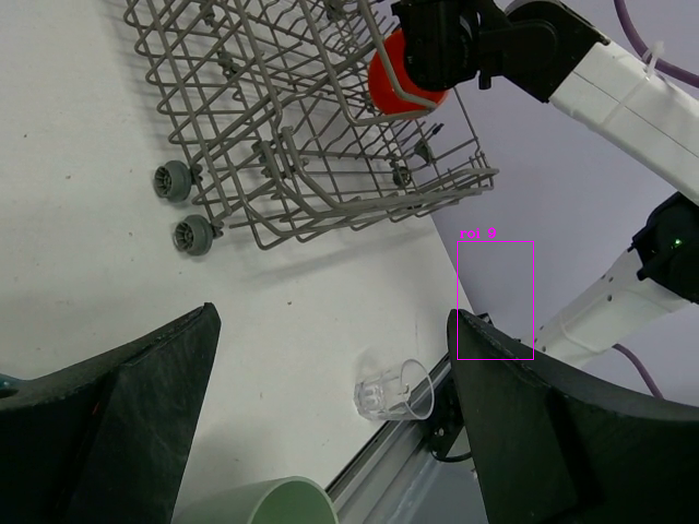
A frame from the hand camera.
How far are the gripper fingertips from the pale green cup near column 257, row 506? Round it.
about 15 centimetres
